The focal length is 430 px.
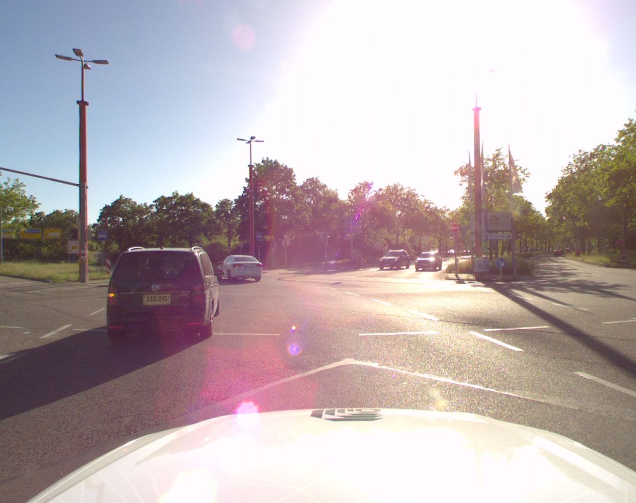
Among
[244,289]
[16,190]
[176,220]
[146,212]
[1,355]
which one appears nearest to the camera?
[1,355]

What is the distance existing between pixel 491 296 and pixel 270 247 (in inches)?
1962

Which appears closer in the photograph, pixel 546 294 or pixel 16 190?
pixel 546 294

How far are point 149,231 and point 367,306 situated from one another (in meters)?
68.1

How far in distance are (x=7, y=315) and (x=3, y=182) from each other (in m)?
49.6

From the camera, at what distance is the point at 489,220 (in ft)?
107

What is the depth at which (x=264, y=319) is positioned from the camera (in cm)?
927

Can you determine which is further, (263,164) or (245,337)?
(263,164)

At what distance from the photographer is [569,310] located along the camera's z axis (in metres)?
9.54

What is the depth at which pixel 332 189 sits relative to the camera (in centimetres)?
7195

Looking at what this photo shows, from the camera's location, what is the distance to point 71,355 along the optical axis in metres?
6.56

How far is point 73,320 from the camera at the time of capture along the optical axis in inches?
389

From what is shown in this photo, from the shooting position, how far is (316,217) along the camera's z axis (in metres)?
71.0

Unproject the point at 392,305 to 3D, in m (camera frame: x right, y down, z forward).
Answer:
(1.96, 1.37, 11.01)

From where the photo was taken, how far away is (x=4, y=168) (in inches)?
794

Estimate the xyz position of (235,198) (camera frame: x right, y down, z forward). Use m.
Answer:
(-11.27, -7.36, 60.38)

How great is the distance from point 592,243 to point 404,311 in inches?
3087

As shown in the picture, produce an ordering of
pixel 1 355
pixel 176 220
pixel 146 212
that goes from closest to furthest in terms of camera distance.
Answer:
pixel 1 355 → pixel 176 220 → pixel 146 212

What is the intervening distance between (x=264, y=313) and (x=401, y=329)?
146 inches

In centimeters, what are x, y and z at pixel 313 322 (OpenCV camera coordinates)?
(-7, 143, 878)

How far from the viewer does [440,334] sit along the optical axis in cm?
720

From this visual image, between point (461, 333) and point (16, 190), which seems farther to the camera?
point (16, 190)

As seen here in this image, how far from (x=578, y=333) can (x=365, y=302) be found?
5717 mm
